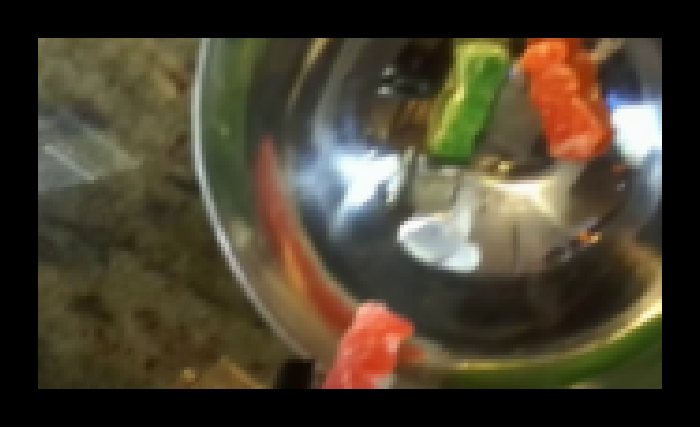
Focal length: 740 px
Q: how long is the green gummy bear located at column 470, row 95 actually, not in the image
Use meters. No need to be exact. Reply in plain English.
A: Taking its longest dimension, the green gummy bear located at column 470, row 95 measures about 0.03 m.
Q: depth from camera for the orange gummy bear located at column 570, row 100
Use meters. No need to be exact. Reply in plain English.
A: The depth at the orange gummy bear located at column 570, row 100 is 0.18 m.
